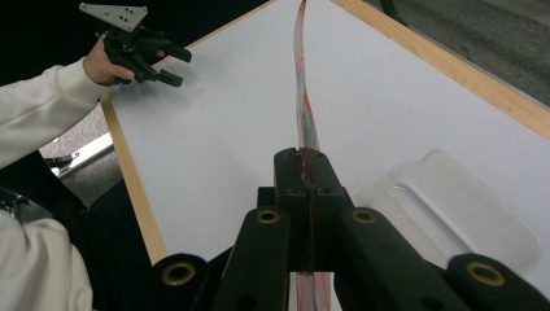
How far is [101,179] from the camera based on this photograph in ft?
4.266

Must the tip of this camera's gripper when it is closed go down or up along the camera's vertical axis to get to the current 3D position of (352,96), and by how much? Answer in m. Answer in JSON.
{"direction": "up", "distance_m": 0.103}

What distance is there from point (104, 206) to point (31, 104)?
225 mm

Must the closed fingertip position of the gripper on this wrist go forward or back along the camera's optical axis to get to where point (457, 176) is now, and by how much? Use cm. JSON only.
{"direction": "forward", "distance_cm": 18.2}

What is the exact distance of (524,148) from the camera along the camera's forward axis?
37.5 cm

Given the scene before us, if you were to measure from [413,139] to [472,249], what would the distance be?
16.1 centimetres

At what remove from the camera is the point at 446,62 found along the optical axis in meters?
0.466

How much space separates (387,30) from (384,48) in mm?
49

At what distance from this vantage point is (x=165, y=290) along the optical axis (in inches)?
2.02

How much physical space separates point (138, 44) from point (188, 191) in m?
0.275

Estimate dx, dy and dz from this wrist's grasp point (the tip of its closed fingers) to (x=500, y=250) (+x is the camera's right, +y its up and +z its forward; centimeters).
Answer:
(21.9, -9.0, 17.1)

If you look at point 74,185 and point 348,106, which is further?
point 74,185

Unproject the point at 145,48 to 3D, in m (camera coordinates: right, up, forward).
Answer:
(-0.232, 0.192, 0.505)

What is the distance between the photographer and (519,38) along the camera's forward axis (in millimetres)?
1222

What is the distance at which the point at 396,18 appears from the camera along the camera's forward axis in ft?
4.570

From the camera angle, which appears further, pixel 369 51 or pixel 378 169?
pixel 369 51

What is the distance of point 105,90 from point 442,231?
59.3cm

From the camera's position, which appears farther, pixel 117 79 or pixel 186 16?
pixel 186 16

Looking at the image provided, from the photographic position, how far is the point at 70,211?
0.553m

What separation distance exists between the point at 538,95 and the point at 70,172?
2.045 metres

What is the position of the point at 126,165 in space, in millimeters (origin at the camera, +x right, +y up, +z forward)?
(-257, -18, 488)

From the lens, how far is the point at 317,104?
1.538ft

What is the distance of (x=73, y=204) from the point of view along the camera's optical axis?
57.4 cm

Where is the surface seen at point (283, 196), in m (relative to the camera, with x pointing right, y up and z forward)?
(0.003, -0.012, 0.082)

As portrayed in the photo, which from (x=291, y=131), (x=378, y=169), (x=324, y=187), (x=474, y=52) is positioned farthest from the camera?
(x=474, y=52)

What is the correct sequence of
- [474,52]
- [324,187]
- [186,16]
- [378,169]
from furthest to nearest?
[474,52], [186,16], [378,169], [324,187]

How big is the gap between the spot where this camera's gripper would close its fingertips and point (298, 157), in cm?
0.8
